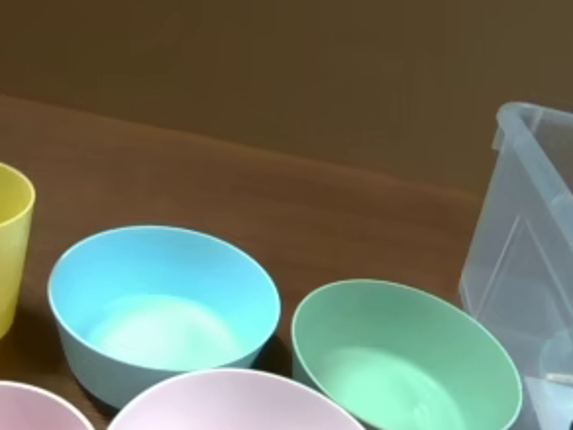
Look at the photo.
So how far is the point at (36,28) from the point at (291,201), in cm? approximately 28.8 centimeters
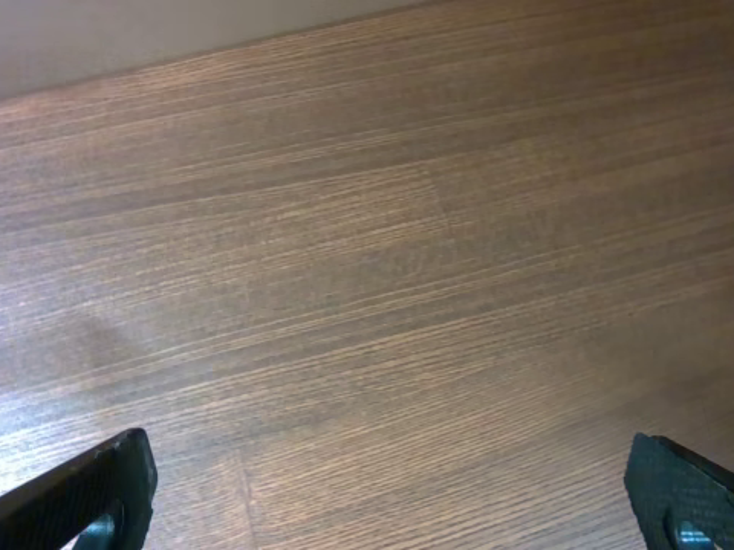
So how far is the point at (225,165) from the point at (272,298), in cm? approximately 10.5 centimeters
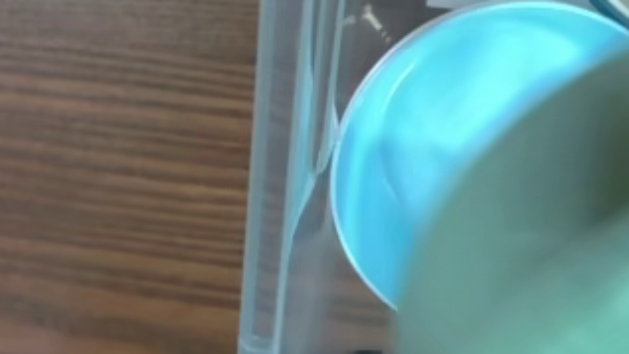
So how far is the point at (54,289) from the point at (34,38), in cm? approximately 11.3 centimeters
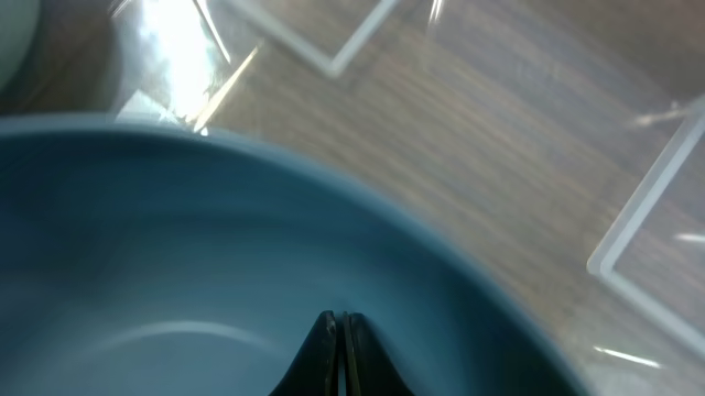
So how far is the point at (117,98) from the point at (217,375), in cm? approximately 9.7 centimeters
